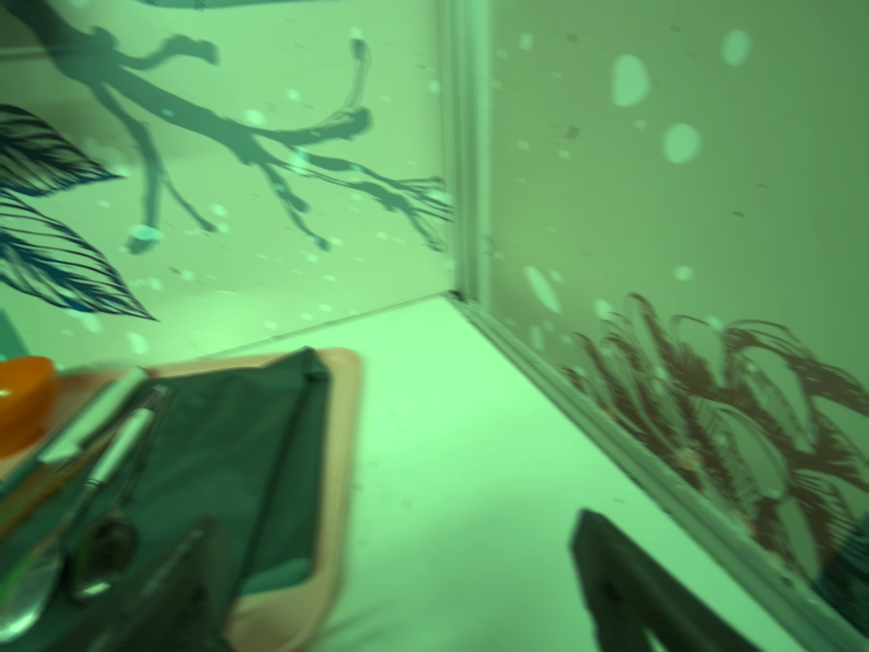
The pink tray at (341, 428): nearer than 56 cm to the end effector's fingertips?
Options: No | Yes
Yes

